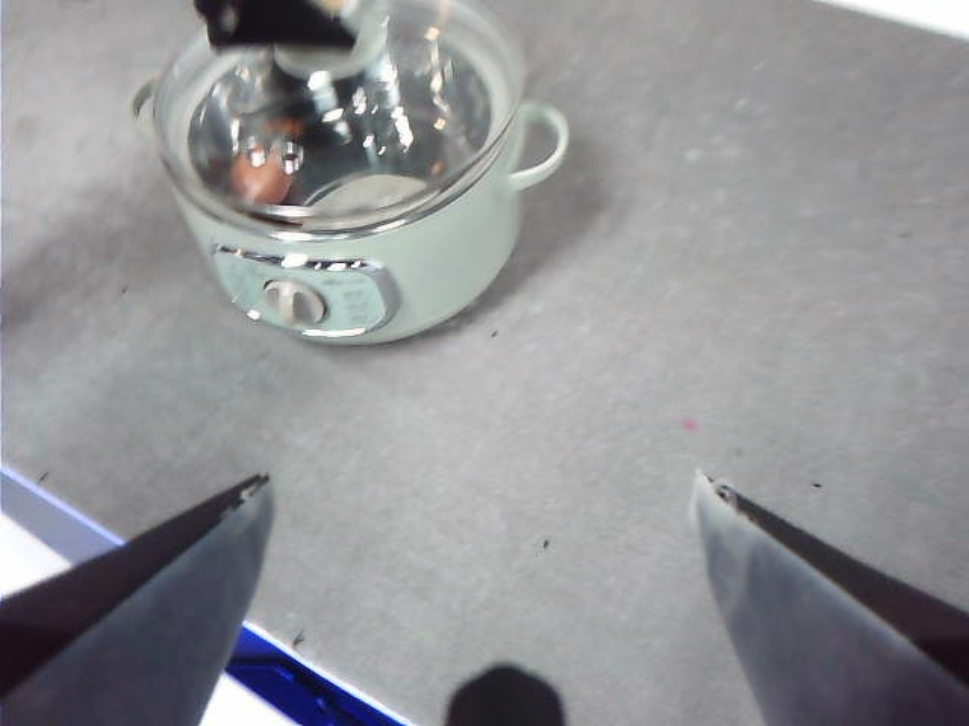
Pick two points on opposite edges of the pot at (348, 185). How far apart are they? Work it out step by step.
Actual size: about 23.9 cm
Opposite edges: (197, 240), (521, 79)
Size in the image = sqrt((521 - 197)^2 + (240 - 79)^2) = 362 px
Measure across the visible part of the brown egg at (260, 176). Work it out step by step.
Actual size: about 4.9 cm
Opposite edges: (230, 174), (292, 180)
Size in the image = sqrt((292 - 230)^2 + (180 - 174)^2) = 62 px
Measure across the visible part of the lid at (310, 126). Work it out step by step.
Actual size: about 24.1 cm
Opposite edges: (165, 161), (522, 77)
Size in the image = sqrt((522 - 165)^2 + (161 - 77)^2) = 367 px
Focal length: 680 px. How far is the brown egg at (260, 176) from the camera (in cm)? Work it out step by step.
Depth = focal length * actual size / size in the image = 680 * 4.9 / 62 = 53.7 cm
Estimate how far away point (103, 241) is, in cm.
56.8
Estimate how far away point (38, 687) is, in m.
0.069
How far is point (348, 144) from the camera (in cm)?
56.4
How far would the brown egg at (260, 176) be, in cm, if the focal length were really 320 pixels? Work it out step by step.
Depth = focal length * actual size / size in the image = 320 * 4.9 / 62 = 25.3 cm
